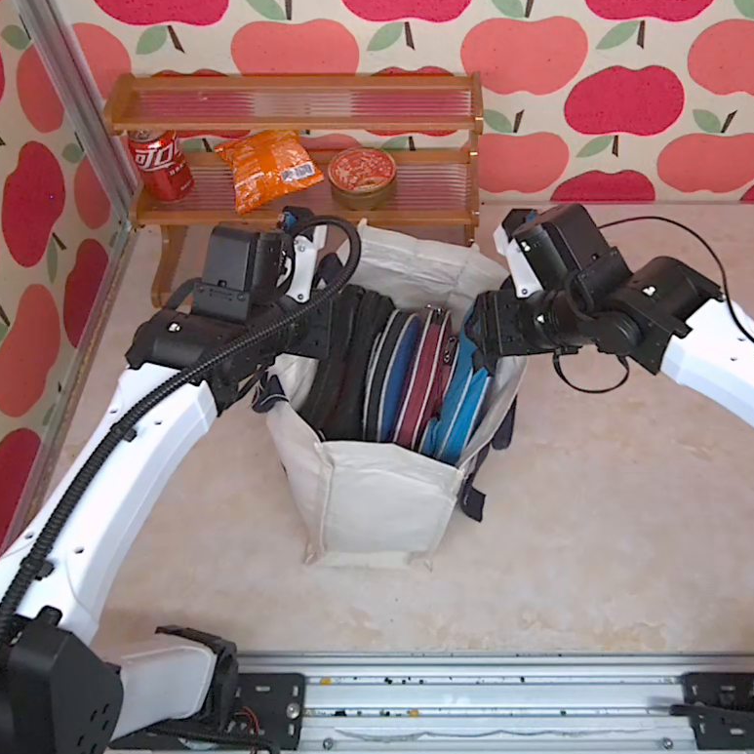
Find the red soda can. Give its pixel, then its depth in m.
(160, 163), 0.963 m
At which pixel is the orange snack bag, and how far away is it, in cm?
(267, 166), 101.2 cm
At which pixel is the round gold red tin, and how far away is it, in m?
(358, 178), 1.005 m
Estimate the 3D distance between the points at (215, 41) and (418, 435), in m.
0.645
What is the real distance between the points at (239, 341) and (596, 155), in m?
0.828
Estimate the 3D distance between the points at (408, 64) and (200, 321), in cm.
63.9
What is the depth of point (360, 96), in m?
1.108
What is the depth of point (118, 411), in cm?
49.9
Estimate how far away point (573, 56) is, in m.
1.069
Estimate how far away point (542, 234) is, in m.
0.605
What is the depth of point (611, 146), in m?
1.194
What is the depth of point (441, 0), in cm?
100.0
